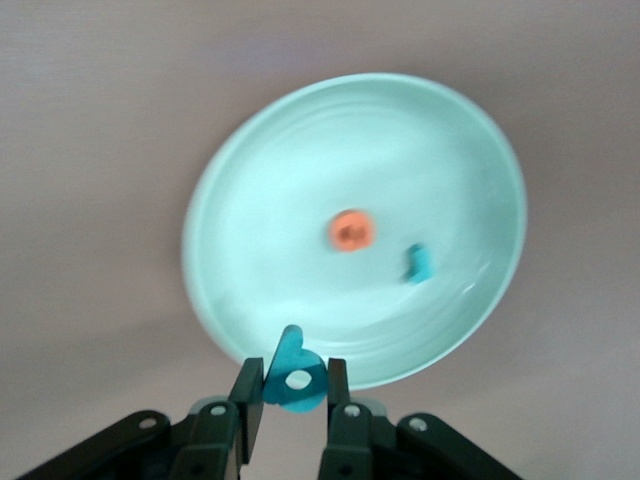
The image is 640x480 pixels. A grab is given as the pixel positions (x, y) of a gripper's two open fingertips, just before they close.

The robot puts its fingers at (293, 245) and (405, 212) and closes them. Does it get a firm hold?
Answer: Yes

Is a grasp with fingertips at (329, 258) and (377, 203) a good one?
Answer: Yes

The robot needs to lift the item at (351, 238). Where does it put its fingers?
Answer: [[317, 249], [383, 208]]

